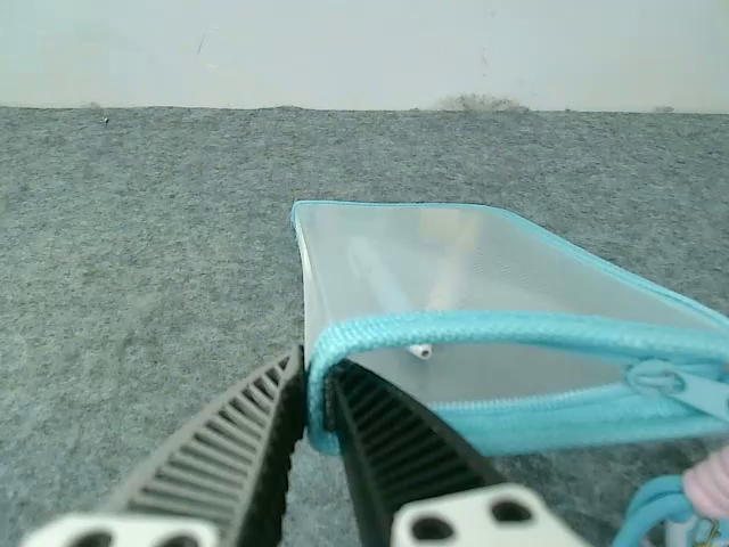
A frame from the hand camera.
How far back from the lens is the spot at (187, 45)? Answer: 42.2 cm
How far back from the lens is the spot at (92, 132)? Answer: 43.0 cm
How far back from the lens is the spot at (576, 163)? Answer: 38.1 cm
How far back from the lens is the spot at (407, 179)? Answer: 37.2 cm
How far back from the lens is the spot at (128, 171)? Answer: 38.6 cm
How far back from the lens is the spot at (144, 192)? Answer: 36.6 cm
